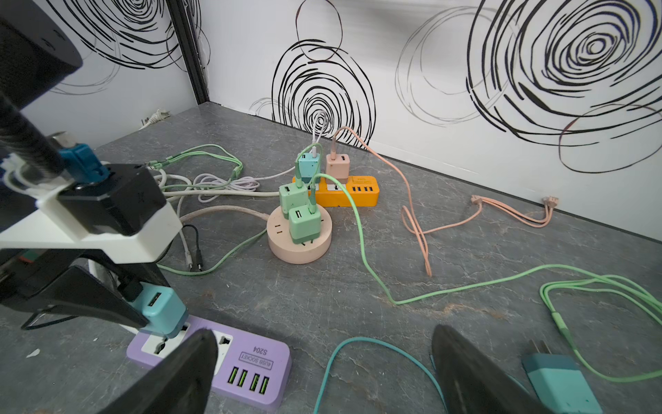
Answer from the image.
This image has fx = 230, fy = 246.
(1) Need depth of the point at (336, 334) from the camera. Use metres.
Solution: 0.274 metres
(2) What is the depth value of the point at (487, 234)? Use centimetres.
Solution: 39.4 centimetres
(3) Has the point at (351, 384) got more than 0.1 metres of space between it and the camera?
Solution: yes
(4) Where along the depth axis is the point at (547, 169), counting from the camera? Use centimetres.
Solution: 45.1 centimetres
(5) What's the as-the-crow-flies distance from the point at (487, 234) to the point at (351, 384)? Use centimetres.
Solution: 32.1 centimetres
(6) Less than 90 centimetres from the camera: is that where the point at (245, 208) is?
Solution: yes
